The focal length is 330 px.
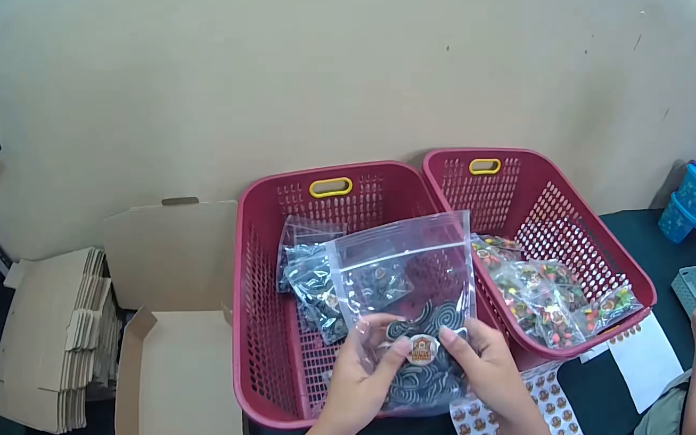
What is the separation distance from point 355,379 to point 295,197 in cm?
57.0

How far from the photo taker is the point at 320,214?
2.755ft

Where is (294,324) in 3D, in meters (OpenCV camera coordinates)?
(-0.141, 0.276, 0.809)

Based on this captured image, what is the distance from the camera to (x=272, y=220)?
79.9 cm

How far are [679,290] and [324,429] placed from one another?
1451 mm

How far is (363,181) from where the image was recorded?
0.81 metres

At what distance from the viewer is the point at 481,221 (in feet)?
3.12

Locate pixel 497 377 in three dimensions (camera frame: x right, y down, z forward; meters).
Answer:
(0.143, 0.151, 0.262)

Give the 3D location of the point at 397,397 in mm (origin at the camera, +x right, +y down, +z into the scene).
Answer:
(51, 191, 309)

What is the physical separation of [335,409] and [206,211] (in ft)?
2.13

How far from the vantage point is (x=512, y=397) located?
257 mm

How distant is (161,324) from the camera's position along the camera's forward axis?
74.2cm

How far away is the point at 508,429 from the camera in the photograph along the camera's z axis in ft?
0.85

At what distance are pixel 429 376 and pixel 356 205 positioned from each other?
1.901 ft

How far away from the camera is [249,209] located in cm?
71.3

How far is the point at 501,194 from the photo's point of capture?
88.7 cm

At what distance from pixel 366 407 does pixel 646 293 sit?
0.67 meters
